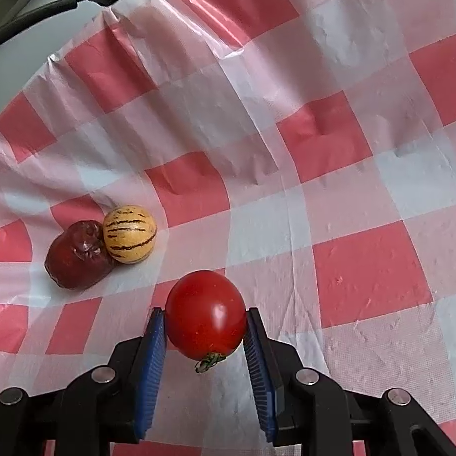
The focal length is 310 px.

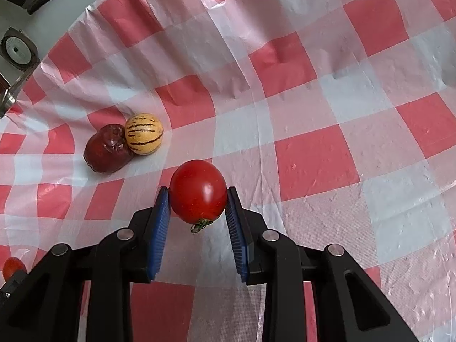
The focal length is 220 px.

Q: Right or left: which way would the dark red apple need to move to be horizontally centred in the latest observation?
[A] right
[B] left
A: [A] right
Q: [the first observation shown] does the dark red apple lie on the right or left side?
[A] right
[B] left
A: [B] left
